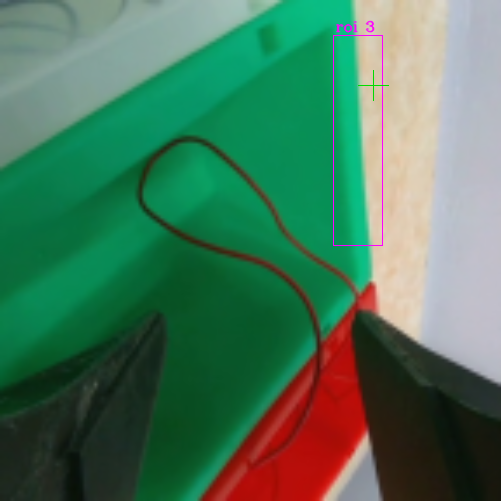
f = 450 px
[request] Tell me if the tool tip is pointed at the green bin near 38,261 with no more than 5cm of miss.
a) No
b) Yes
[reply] a) No
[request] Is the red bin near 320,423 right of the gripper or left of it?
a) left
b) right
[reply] b) right
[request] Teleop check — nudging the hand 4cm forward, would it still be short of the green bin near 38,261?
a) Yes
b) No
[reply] b) No
